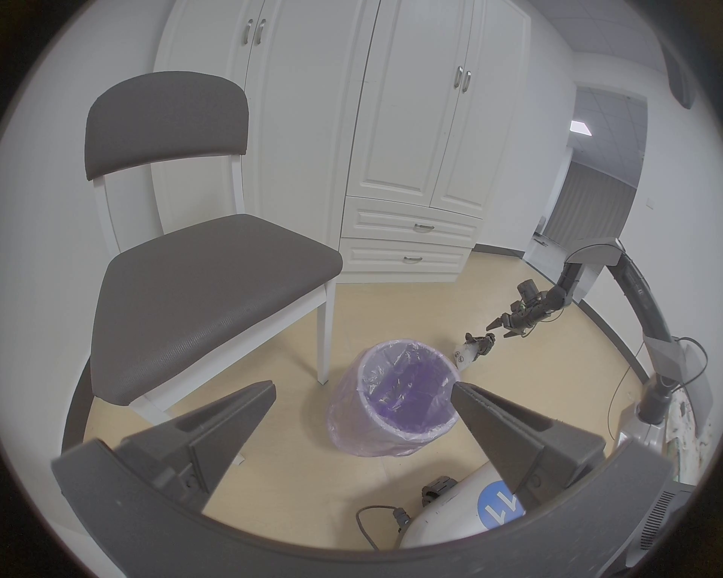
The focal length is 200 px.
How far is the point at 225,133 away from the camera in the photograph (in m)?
0.322

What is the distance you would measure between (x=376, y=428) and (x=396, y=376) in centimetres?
16.8

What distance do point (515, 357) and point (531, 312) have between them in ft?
1.590

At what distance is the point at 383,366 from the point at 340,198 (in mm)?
640

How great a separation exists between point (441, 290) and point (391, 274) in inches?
13.24

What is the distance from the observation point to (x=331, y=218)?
0.783 m

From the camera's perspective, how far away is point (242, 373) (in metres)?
0.539

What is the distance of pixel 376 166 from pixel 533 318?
75.6 centimetres

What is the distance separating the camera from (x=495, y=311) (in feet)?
3.419

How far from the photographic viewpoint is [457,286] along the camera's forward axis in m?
1.197

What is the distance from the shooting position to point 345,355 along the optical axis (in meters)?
0.678

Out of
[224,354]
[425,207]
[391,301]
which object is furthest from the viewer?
[391,301]

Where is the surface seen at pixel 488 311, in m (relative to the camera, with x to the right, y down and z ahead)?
(0.761, 0.127, 1.035)

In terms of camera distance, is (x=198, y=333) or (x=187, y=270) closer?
(x=198, y=333)

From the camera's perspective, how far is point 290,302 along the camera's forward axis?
0.811 feet

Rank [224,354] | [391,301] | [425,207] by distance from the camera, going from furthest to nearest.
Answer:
[391,301]
[425,207]
[224,354]

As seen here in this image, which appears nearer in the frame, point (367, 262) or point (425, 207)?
point (425, 207)

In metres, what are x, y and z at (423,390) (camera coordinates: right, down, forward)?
(0.153, 0.245, 0.433)

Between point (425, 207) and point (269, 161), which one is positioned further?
point (425, 207)

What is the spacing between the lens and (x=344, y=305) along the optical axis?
89.1cm

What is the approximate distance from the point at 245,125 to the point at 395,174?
57.3 cm

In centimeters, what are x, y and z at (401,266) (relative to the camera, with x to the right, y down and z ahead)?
(21.6, -12.8, 103.2)

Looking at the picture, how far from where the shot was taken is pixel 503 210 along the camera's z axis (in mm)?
1600
